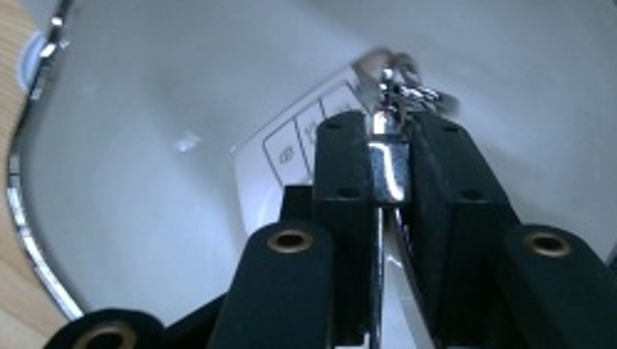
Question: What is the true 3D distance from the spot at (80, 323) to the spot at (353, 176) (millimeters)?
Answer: around 43 mm

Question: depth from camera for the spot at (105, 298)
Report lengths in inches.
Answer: around 4.6 in

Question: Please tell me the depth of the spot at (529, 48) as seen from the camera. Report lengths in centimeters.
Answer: around 12.5 cm

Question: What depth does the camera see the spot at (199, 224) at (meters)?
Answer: around 0.158 m

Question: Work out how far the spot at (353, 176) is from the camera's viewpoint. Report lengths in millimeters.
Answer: around 86 mm

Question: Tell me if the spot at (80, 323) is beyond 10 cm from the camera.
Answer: nope

